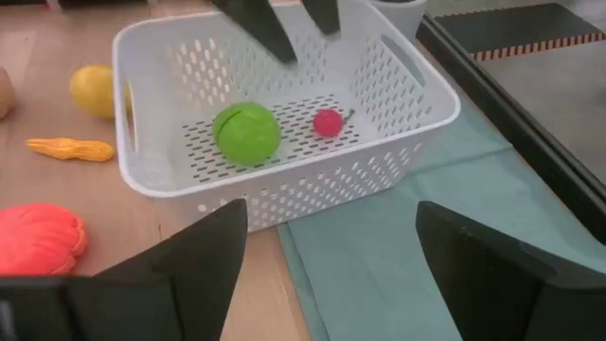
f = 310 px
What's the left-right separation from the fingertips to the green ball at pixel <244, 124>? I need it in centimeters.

Left 5.2 centimeters

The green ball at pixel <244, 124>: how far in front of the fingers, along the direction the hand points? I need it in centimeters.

12.2 centimeters

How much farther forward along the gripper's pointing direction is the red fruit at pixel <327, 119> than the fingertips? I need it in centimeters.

16.3 centimeters

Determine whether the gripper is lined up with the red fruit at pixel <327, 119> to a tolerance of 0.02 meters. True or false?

True

